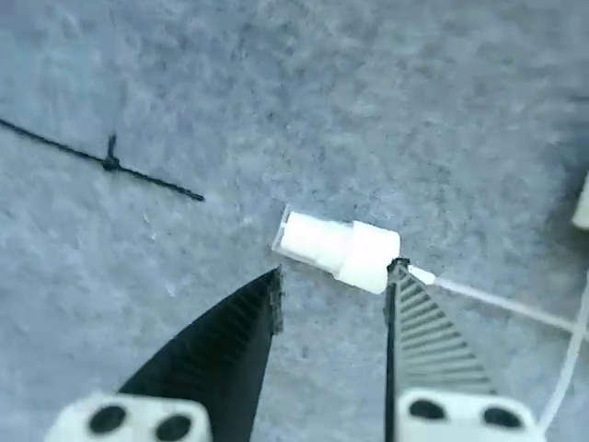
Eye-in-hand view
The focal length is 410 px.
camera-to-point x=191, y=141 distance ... 14.6 cm
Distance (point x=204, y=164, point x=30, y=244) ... 8.0 cm
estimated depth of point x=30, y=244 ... 16.5 cm
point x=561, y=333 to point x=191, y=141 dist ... 16.3 cm
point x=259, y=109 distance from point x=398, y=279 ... 7.2 cm
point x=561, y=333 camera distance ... 16.8 cm
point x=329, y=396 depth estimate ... 18.7 cm
